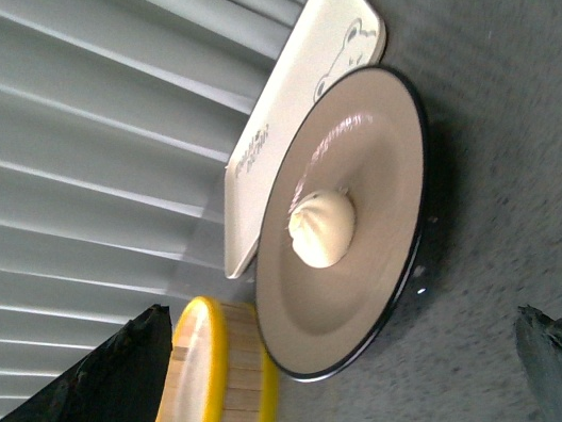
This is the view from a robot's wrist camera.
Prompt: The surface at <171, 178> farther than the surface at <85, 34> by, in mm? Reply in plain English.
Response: Roughly 232 mm farther from the camera.

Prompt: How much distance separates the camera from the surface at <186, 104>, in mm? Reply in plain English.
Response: That's 785 mm.

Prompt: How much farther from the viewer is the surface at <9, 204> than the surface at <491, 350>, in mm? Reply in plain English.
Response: About 652 mm.

